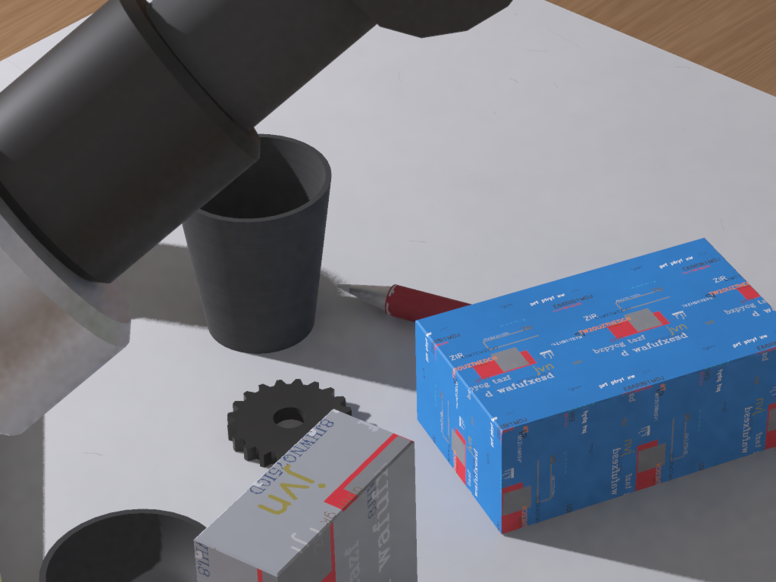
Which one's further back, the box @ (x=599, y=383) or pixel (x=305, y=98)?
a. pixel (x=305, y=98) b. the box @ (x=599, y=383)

a

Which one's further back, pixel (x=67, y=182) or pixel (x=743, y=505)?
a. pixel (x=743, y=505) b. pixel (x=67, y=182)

a

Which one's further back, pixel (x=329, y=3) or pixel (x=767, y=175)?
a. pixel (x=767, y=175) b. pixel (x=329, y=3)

a

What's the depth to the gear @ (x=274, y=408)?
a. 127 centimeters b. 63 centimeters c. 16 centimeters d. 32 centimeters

a

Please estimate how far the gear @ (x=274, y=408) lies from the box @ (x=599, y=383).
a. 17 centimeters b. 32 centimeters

a

